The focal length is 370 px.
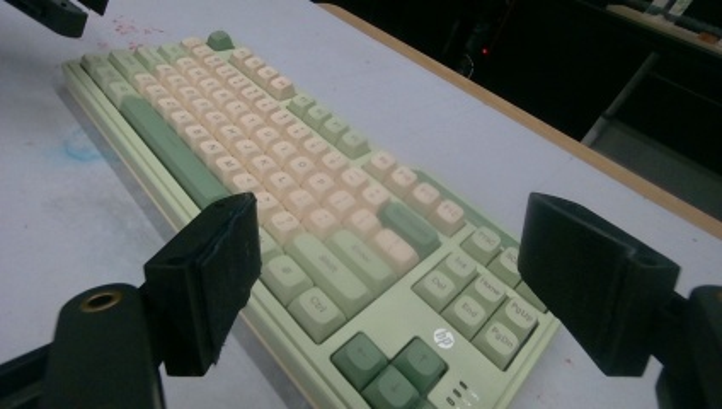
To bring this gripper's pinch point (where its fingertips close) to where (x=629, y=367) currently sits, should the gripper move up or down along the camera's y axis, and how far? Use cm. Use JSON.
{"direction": "down", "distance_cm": 2.5}

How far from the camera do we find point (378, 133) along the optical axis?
35.0cm

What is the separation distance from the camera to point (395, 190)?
237 millimetres

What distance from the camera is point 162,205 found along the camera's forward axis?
0.213 meters

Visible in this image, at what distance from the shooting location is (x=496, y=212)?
0.302 meters

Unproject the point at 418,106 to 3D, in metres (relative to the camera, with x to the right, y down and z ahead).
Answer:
(0.064, -0.108, 0.411)

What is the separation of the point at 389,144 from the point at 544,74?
63.43 inches

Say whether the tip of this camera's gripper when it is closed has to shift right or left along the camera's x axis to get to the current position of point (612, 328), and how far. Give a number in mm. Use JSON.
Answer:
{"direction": "right", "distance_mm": 39}

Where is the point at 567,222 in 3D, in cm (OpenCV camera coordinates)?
(4.6, 0.4, 8.2)

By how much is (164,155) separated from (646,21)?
4.109ft

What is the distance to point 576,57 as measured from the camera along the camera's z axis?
1.502 m

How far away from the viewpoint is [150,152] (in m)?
0.227

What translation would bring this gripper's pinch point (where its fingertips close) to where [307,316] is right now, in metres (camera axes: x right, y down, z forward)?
(-0.032, 0.043, 0.053)

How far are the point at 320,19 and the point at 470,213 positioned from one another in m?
0.433

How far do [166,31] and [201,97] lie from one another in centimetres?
19.6

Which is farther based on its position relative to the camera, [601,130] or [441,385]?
[601,130]

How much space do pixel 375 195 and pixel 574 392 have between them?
15.4 cm

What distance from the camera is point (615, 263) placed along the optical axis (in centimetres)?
7.0

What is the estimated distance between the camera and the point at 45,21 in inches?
9.33

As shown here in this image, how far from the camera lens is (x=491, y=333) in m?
0.176

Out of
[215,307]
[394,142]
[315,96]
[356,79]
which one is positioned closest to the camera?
[215,307]

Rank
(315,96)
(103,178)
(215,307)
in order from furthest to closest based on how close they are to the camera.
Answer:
1. (315,96)
2. (103,178)
3. (215,307)

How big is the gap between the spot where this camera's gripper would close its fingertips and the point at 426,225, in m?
0.108

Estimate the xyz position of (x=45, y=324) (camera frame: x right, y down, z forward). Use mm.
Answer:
(-139, 53, 162)

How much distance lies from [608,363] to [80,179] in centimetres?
27.2

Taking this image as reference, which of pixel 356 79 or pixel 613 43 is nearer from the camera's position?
pixel 356 79

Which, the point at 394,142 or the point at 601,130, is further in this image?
the point at 601,130
